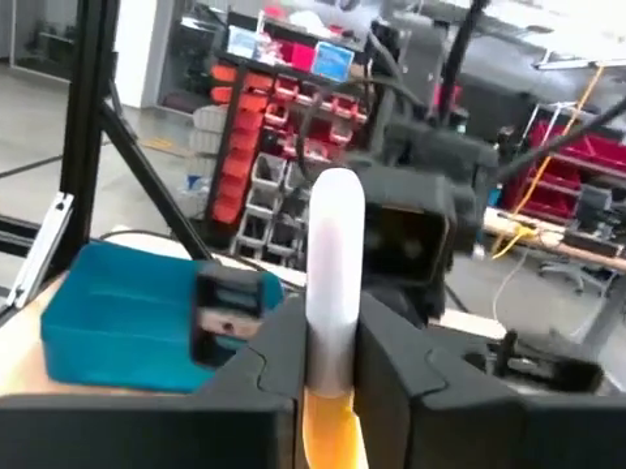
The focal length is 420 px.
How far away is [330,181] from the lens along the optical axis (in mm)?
89

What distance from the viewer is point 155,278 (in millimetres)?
529

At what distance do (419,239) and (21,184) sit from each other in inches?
125.17

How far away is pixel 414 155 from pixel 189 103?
5.300 meters

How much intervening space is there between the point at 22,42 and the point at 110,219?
12.684 feet

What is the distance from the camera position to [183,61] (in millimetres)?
4975

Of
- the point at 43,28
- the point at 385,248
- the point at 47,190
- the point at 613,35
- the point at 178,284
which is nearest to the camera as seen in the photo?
the point at 385,248

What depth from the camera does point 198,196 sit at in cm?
299.0

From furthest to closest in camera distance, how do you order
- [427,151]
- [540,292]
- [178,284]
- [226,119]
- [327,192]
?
1. [540,292]
2. [226,119]
3. [178,284]
4. [427,151]
5. [327,192]

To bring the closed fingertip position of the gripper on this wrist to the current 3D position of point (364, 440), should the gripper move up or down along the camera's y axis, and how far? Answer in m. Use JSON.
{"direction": "down", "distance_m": 0.024}

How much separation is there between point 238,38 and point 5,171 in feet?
5.928

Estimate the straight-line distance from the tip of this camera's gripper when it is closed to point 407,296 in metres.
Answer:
0.113

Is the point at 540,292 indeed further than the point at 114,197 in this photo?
Yes

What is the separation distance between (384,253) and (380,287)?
0.018 meters

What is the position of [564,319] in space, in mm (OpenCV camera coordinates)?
(1908, 653, 3352)

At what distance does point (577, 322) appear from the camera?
340.8 cm

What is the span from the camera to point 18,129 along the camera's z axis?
3.564 metres

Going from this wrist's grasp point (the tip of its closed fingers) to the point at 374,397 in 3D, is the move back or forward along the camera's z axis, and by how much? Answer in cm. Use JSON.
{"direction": "back", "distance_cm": 2.9}

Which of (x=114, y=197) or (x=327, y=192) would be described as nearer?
(x=327, y=192)

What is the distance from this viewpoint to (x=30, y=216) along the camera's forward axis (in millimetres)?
2269

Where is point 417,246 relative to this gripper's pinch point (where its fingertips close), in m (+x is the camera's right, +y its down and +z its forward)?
(0.047, -0.013, 0.092)

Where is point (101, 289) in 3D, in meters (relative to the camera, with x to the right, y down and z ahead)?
(-0.269, 0.070, 0.513)

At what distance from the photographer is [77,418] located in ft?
0.109

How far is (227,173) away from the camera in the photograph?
2.498m

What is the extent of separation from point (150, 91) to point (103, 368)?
5.309 m

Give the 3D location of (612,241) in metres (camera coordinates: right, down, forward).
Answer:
(1.730, 0.042, 2.569)

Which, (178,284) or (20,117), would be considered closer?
(178,284)
